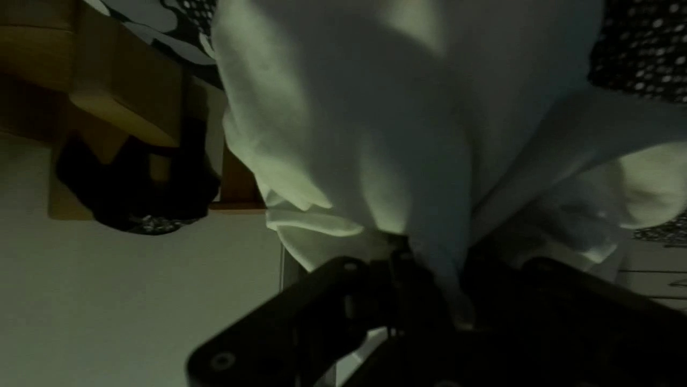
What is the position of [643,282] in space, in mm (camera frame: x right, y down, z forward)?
(918, 270, 1216)

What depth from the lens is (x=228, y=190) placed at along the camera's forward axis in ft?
2.61

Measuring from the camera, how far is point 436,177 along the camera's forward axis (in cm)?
13.3

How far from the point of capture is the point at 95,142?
1473 mm

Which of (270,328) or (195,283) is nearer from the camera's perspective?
(270,328)

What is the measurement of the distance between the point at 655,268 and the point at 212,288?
4.722 feet

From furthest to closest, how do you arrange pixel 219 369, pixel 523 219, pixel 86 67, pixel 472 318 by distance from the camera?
1. pixel 86 67
2. pixel 523 219
3. pixel 472 318
4. pixel 219 369

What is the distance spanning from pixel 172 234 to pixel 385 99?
4.838 feet

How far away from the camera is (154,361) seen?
1343 millimetres

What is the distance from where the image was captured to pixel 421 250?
13.4 cm

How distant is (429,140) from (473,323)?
0.198 feet

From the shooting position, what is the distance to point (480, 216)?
0.459 ft

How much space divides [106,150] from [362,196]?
5.290 ft

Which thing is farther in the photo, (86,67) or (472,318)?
(86,67)

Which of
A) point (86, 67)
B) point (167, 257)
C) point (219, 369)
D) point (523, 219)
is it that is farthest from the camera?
point (167, 257)

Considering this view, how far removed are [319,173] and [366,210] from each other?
0.071ft

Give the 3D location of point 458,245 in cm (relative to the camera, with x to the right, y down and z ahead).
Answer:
(3.7, 1.7, 13.0)

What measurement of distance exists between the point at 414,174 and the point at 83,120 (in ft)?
5.55

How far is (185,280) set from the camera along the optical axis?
4.635ft

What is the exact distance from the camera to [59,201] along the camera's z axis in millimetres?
1426

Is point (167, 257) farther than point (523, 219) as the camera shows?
Yes

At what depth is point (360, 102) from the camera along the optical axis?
0.455 feet

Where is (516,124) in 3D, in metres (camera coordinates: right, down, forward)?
(0.059, -0.025, 0.138)
